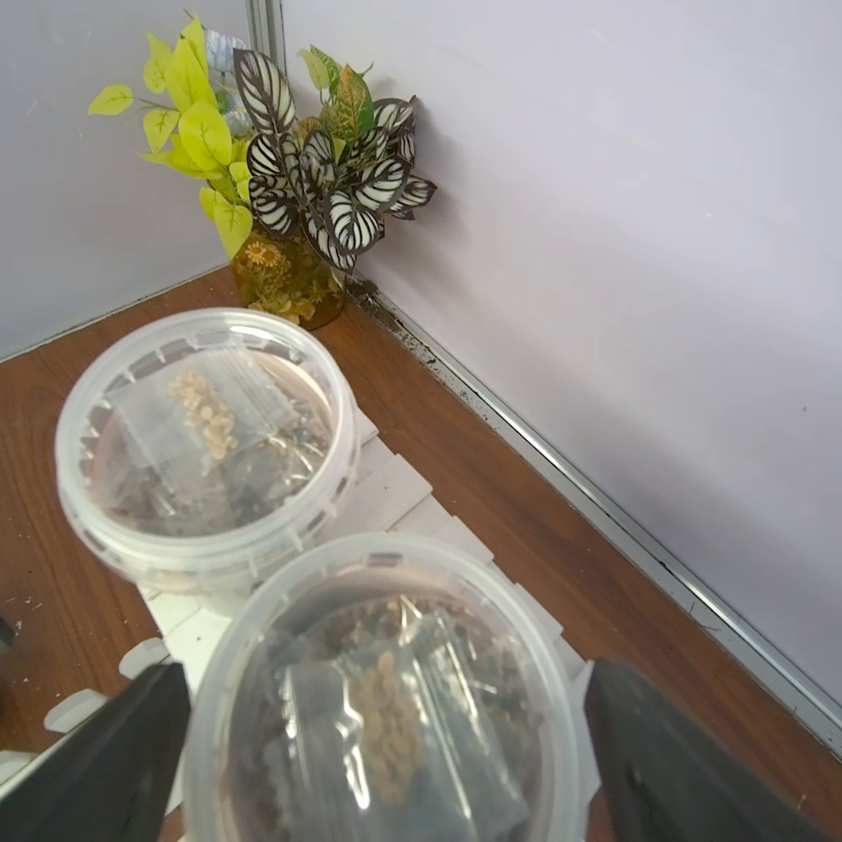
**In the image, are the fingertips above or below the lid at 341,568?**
Below.

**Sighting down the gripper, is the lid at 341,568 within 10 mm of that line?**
No

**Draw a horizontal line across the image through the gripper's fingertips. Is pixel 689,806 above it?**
No.

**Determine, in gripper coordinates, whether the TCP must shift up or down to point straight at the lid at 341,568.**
Up.

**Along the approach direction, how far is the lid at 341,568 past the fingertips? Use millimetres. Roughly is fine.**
Roughly 10 mm.

